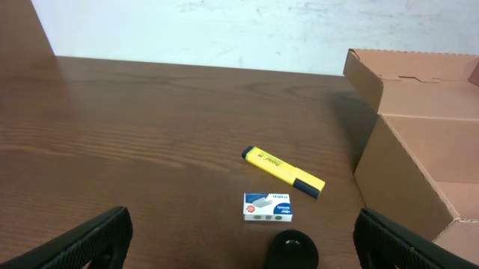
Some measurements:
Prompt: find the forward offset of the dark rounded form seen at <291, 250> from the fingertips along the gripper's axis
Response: 3.4 inches

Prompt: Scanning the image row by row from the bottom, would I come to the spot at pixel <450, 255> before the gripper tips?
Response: yes

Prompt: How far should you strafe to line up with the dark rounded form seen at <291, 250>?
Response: 1.9 inches to the right

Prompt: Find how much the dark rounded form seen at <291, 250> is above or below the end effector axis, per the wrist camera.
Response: 5.0 inches down

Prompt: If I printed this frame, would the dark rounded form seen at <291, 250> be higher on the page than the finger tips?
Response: no

